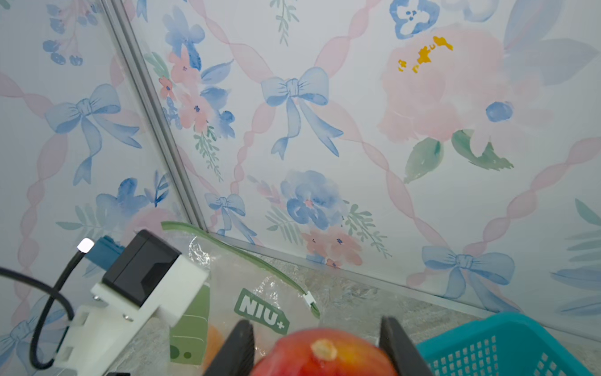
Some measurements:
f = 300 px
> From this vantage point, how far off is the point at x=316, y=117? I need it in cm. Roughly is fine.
54
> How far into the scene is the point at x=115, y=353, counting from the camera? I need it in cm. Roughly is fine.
16
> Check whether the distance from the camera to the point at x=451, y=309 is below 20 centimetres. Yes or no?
no
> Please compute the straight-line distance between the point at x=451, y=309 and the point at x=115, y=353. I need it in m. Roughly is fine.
0.54
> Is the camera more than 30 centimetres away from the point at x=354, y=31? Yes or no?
yes
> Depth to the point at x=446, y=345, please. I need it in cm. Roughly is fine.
39
